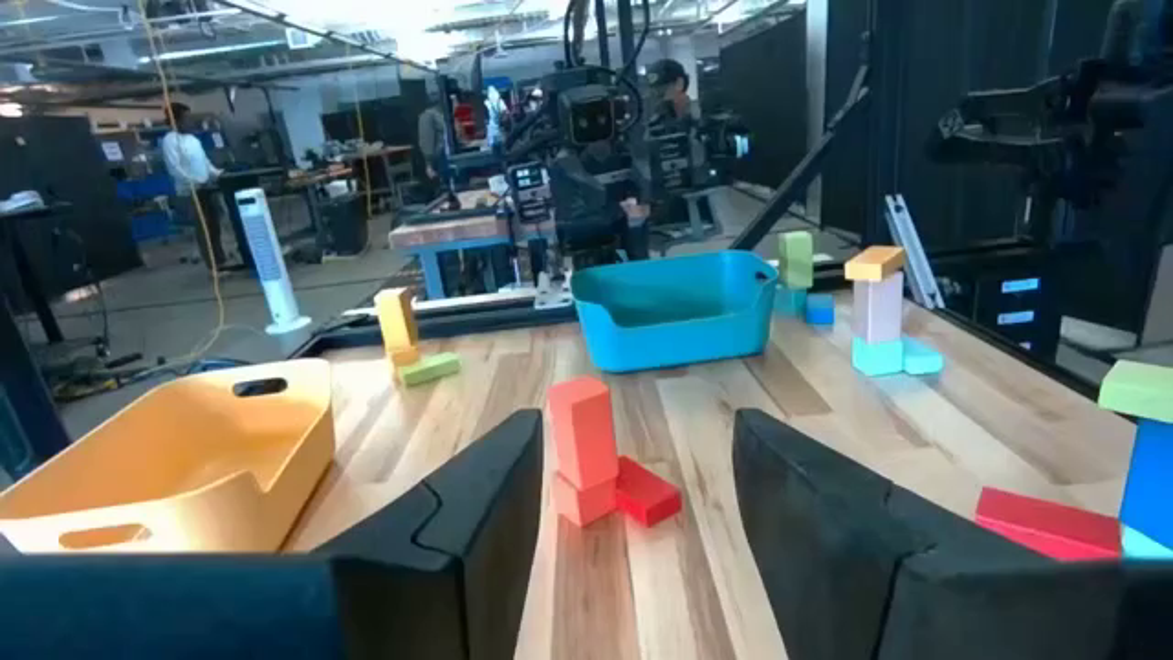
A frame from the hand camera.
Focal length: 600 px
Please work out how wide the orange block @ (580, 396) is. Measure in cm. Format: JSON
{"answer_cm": 3.6}
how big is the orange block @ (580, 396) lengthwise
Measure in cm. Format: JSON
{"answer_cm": 6.9}
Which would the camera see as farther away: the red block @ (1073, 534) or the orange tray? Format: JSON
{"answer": "orange tray"}
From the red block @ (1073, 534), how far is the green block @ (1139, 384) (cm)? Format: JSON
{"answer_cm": 9.2}
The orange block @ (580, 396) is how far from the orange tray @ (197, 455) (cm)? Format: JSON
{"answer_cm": 35.7}
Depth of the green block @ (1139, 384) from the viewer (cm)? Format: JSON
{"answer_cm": 25.8}
